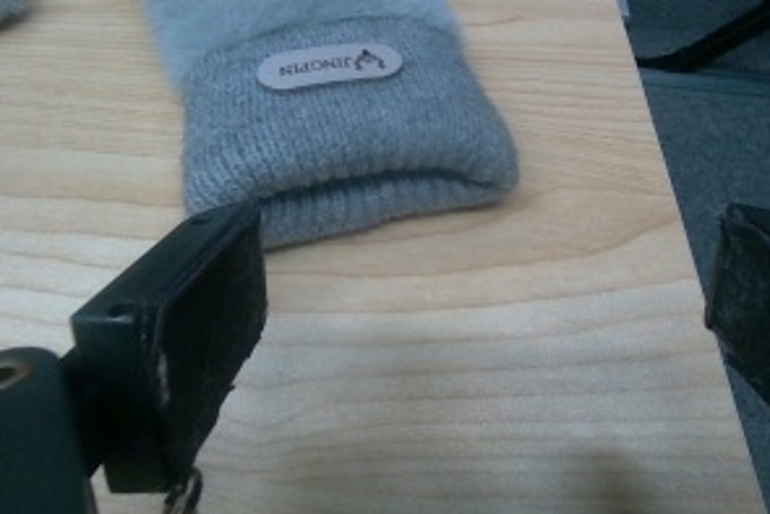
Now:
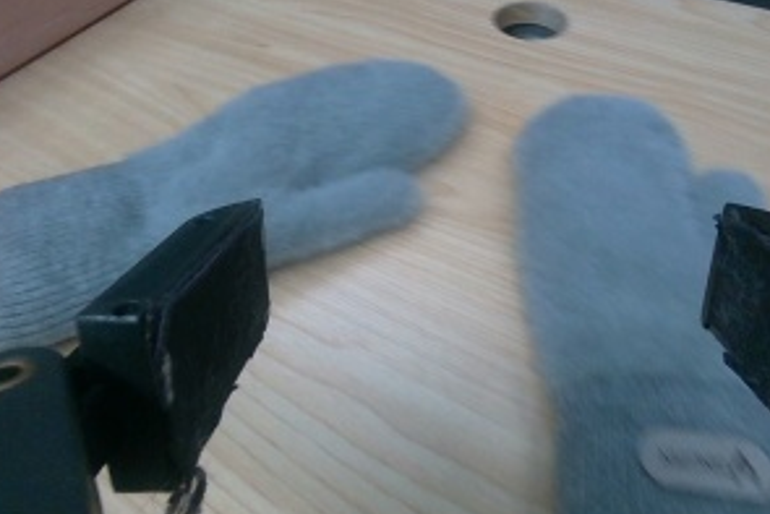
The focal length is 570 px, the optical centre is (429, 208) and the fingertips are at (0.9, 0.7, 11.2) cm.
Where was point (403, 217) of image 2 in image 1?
[1, 9]
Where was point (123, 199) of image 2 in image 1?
out of view
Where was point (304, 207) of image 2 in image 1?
out of view
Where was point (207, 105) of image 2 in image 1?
out of view
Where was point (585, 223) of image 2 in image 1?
out of view
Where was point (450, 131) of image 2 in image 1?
out of view
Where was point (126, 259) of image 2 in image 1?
out of view
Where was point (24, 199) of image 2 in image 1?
out of view
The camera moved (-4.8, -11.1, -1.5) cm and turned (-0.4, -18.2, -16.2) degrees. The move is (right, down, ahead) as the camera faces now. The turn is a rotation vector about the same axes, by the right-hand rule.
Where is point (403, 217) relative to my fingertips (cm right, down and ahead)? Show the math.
In image 1: (1, 9)
Lens distortion: small
With the camera's turn undone = (1, 9) rotated by (0.4, 18.2, 16.2) degrees = (292, -39)
Parallax in y = -39 - 217 = -256 px
Pixels from centre = -39 - 208 = -247 px
Depth = (focal length * move down - pixels from centre * move ahead) / parallax = (570 * (-11.1) - (-247) * (-1.5)) / (-256) = (-6327 - 370.5) / (-256) = -6697.5 / (-256) = 26.2 cm
Right of the camera = (x - centre x) * depth / focal length = (403 - 429) * 26.2 / 570 = -1.2 cm
Down from the camera = (y - centre y) * depth / focal length = (217 - 208) * 26.2 / 570 = 0.4 cm
From the fingertips = (right, down, depth) - fingertips = (-1.2, 0.4, 26.2) - (0.9, 0.7, 11.2) = (-2.1, -0.3, 15.0) cm
Between the fingers? no
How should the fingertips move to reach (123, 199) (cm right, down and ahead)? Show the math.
In image 1: out of view, so can't triangulate
Estimated depth: about 23.9 cm
Right of the camera = (x - centre x) * depth / focal length = (123 - 429) * 23.9 / 570 = -12.8 cm
Down from the camera = (y - centre y) * depth / focal length = (199 - 208) * 23.9 / 570 = -0.4 cm
From the fingertips = (right, down, depth) - fingertips = (-12.8, -0.4, 23.9) - (0.9, 0.7, 11.2) = (-13.7, -1.1, 12.7) cm
Between the fingers? no
